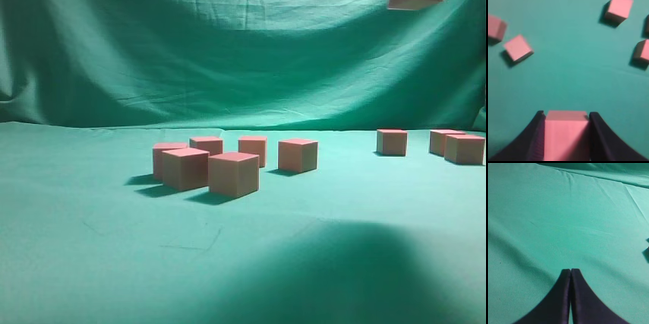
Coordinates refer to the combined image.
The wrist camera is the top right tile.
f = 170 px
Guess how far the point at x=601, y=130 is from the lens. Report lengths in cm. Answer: 9.2 cm
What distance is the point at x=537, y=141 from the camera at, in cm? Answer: 8.1 cm
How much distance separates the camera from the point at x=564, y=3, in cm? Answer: 27.8 cm
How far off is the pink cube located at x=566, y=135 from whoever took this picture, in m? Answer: 0.105 m
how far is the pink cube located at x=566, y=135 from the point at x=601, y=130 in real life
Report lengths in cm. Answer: 2.4 cm
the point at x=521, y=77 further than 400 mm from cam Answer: No
